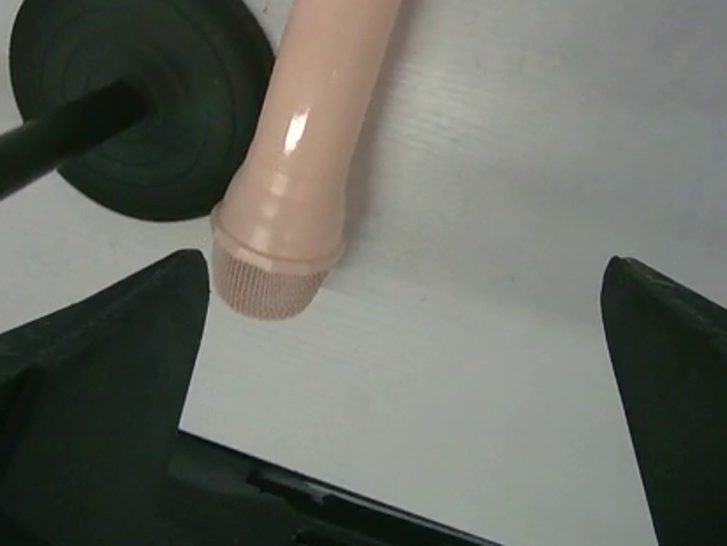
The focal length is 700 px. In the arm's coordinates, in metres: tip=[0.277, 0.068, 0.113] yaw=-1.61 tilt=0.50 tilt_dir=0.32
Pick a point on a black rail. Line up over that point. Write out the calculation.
Black rail: at (386, 532)
Going straight down, the gripper lands at: (468, 110)
Gap right in the picture ~ -0.033 m
Gap up in the picture ~ -0.225 m
Picture right, in the arm's axes = (cos(yaw), sin(yaw)) = (cos(-1.61), sin(-1.61)) = (-0.039, -0.999)
Picture up, in the arm's axes = (-sin(yaw), cos(yaw)) = (0.999, -0.039)
Move = gap right * picture right + gap up * picture up = -0.033 * (-0.039, -0.999) + (-0.225) * (0.999, -0.039) = (-0.223, 0.042) m
New position = tip + move = (0.277, 0.068) + (-0.223, 0.042) = (0.054, 0.110) m
Length of the move = sqrt((-0.223)**2 + 0.042**2) = 0.227 m
Lined up before moving (within 0.02 m)? 0.227 >= 0.02, so no
